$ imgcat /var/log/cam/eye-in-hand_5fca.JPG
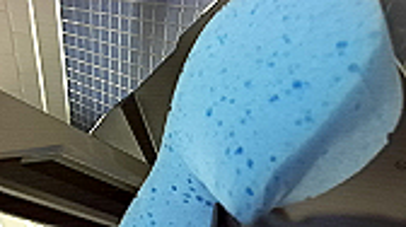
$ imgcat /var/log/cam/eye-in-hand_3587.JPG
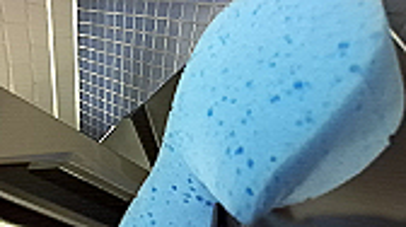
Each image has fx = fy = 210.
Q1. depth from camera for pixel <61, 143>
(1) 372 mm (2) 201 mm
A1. 2

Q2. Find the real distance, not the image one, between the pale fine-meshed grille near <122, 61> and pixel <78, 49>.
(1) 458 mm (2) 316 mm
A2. 2

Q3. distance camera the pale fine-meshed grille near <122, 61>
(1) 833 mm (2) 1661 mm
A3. 1

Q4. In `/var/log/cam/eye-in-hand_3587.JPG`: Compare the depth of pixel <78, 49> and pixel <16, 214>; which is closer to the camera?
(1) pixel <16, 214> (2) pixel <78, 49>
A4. 1

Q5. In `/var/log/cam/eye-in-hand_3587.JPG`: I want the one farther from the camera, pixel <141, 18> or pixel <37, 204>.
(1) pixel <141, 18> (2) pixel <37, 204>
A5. 1

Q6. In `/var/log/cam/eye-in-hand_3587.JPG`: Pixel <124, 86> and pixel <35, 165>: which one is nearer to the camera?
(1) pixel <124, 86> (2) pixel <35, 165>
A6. 2

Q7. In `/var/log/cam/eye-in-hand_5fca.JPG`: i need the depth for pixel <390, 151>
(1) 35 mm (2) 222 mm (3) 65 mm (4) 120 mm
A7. 2

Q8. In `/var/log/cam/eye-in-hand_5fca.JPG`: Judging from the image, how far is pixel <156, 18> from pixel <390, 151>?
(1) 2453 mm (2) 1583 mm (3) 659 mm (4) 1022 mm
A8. 3

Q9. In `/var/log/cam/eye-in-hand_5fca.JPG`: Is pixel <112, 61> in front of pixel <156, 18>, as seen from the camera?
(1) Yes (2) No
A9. 2

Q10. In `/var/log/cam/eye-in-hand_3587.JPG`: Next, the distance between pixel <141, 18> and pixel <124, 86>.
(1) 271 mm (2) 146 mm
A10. 1

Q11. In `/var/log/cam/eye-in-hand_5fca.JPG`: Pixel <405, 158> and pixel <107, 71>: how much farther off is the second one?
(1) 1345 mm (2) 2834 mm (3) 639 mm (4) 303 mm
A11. 3

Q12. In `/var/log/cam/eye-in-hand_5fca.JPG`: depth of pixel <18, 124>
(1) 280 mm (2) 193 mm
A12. 2

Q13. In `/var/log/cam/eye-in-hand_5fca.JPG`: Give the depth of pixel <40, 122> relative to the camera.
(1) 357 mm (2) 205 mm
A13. 2

